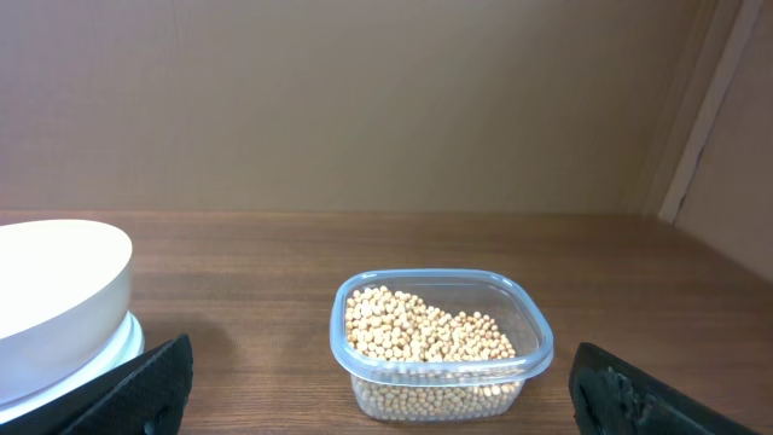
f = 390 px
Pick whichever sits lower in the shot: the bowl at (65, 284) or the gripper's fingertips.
The gripper's fingertips
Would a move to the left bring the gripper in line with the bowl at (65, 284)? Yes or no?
Yes
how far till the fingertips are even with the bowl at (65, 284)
21.1 centimeters
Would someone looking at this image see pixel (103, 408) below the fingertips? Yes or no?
Yes
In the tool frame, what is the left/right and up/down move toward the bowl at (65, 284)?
Left: 27.9 centimeters; down: 12.4 centimeters
